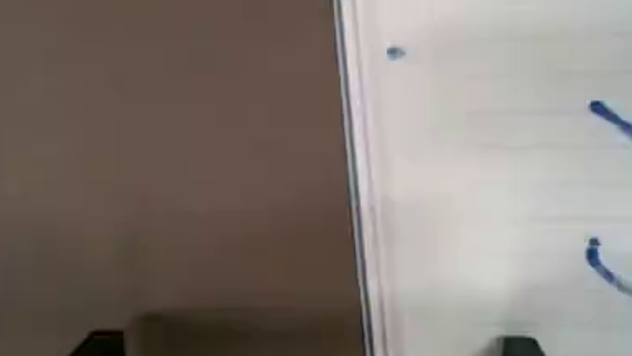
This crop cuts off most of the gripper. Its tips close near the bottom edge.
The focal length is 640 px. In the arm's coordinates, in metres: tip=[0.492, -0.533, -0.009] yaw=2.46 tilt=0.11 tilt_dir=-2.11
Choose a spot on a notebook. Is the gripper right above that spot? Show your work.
Notebook: pixel (608, 48)
Spot straight below the gripper: (316, 343)
Gap right in the image ≈ 0.064 m
Gap up in the image ≈ 0.069 m
Image right, in the arm's axes = (cos(yaw), sin(yaw)) = (cos(2.46), sin(2.46)) = (-0.777, 0.630)
Image up, in the arm's axes = (-sin(yaw), cos(yaw)) = (-0.630, -0.777)
Move = gap right × image right + gap up × image up = 0.064 × (-0.777, 0.630) + 0.069 × (-0.630, -0.777) = (-0.093, -0.013) m
New position = tip + move = (0.492, -0.533) + (-0.093, -0.013) = (0.399, -0.546) m
Distance to move = √((-0.093)² + (-0.013)²) = 0.094 m
Lined up (within 0.02 m)? 0.094 ≥ 0.02, so no
